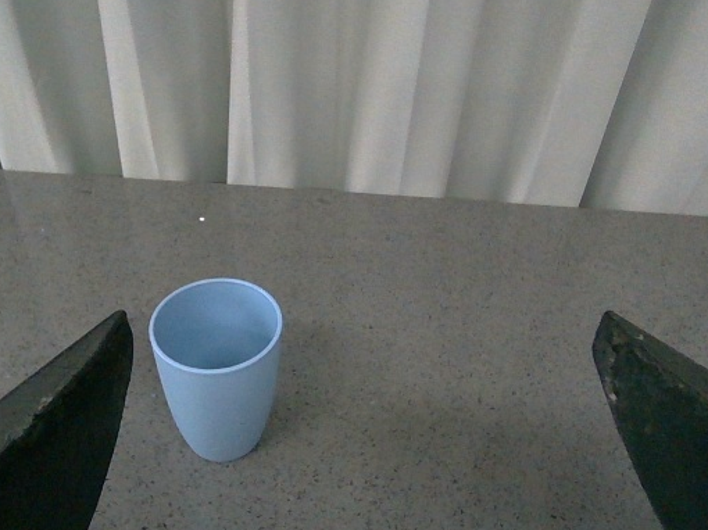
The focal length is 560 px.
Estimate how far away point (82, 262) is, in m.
0.539
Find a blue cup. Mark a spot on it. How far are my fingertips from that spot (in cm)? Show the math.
Where the fingertips would meet: pixel (354, 331), depth ≈ 10.2 cm
Blue cup: pixel (215, 330), depth ≈ 38.4 cm
Forward = object depth - fingertip depth = 38.4 - 10.2 = 28.2 cm
Right of the fingertips ≈ -7.1 cm
Down from the fingertips ≈ 5.9 cm
Straight-line distance = √(forward² + right² + down²) = √(28.2² + (-7.1)² + 5.9²) = 29.7 cm
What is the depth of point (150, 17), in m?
0.572
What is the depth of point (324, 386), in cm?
41.9
